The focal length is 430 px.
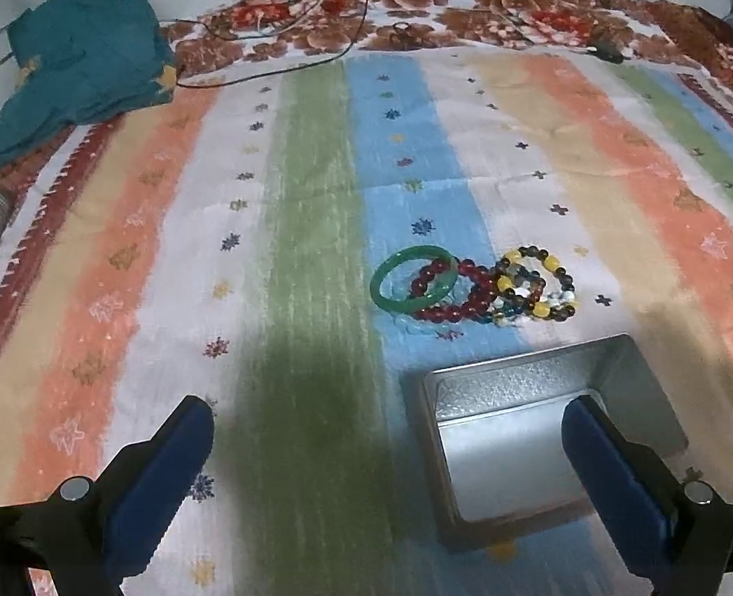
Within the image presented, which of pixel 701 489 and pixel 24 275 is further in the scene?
pixel 24 275

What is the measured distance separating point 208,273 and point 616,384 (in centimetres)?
35.1

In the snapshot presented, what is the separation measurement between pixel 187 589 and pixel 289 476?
0.107 metres

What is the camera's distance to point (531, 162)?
456mm

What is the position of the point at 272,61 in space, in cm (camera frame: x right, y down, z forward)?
(-18.1, -44.2, 70.8)

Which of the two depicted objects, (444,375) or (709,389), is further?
(709,389)

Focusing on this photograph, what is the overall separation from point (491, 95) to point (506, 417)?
496mm

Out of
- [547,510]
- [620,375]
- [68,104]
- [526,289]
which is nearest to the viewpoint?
[547,510]

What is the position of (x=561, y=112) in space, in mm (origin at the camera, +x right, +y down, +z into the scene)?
(281, -269, 538)

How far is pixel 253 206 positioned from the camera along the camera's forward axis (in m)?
0.439

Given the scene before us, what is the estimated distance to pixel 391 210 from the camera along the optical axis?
42.4 centimetres

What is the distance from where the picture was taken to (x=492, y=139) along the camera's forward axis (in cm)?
49.1

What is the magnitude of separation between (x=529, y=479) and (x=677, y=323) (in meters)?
0.205

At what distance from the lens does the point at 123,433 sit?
279mm

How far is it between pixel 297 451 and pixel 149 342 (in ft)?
0.544

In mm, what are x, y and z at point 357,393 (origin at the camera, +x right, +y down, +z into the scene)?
(-7, 67, 300)

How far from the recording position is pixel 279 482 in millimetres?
257

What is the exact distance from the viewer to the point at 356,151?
1.622 ft

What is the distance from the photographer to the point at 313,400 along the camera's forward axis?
0.971 feet

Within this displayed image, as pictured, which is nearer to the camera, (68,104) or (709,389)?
(709,389)

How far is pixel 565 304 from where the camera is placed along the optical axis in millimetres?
336

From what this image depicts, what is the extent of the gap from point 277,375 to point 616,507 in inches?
10.43

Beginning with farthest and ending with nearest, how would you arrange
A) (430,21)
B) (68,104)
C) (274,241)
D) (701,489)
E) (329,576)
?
(430,21) → (68,104) → (274,241) → (329,576) → (701,489)
